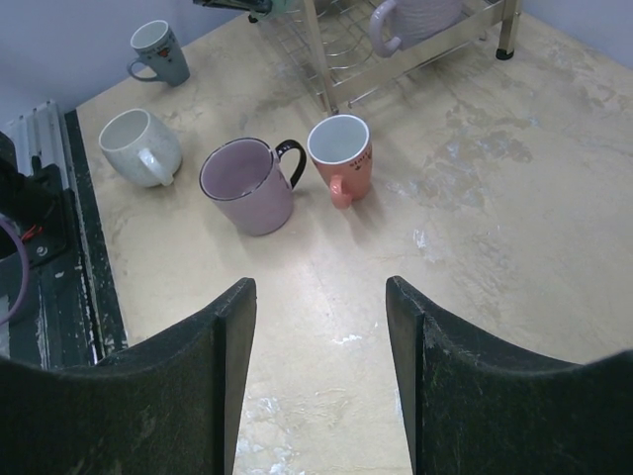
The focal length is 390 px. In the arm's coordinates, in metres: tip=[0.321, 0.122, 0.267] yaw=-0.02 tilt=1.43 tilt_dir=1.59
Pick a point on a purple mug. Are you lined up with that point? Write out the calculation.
Purple mug: pixel (242, 178)
Going straight down, the gripper lands at: (388, 395)
Error right in the picture ~ -0.156 m
Error up in the picture ~ 0.256 m
Picture right, in the arm's axes = (cos(yaw), sin(yaw)) = (cos(-0.02), sin(-0.02)) = (1.000, -0.020)
Picture up, in the arm's axes = (-sin(yaw), cos(yaw)) = (0.020, 1.000)
Move = error right * picture right + error up * picture up = -0.156 * (1.000, -0.020) + 0.256 * (0.020, 1.000) = (-0.151, 0.259) m
Target = tip + move = (0.321, 0.122) + (-0.151, 0.259) = (0.170, 0.381) m
Length of the move = sqrt((-0.151)**2 + 0.259**2) = 0.300 m
Lined up (within 0.02 m)? 0.300 >= 0.02, so no
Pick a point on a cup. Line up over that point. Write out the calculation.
Cup: pixel (339, 142)
Going straight down, the gripper lands at: (388, 395)
Error right in the picture ~ -0.027 m
Error up in the picture ~ 0.263 m
Picture right, in the arm's axes = (cos(yaw), sin(yaw)) = (cos(-0.02), sin(-0.02)) = (1.000, -0.020)
Picture up, in the arm's axes = (-sin(yaw), cos(yaw)) = (0.020, 1.000)
Move = error right * picture right + error up * picture up = -0.027 * (1.000, -0.020) + 0.263 * (0.020, 1.000) = (-0.022, 0.264) m
Target = tip + move = (0.321, 0.122) + (-0.022, 0.264) = (0.299, 0.386) m
Length of the move = sqrt((-0.022)**2 + 0.264**2) = 0.265 m
Lined up to begin with (within 0.02 m)? 0.265 >= 0.02, so no
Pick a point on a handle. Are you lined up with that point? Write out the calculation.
Handle: pixel (287, 145)
Going straight down, the gripper lands at: (388, 395)
Error right in the picture ~ -0.086 m
Error up in the picture ~ 0.260 m
Picture right, in the arm's axes = (cos(yaw), sin(yaw)) = (cos(-0.02), sin(-0.02)) = (1.000, -0.020)
Picture up, in the arm's axes = (-sin(yaw), cos(yaw)) = (0.020, 1.000)
Move = error right * picture right + error up * picture up = -0.086 * (1.000, -0.020) + 0.260 * (0.020, 1.000) = (-0.081, 0.262) m
Target = tip + move = (0.321, 0.122) + (-0.081, 0.262) = (0.240, 0.384) m
Length of the move = sqrt((-0.081)**2 + 0.262**2) = 0.274 m
Lined up (within 0.02 m)? 0.274 >= 0.02, so no
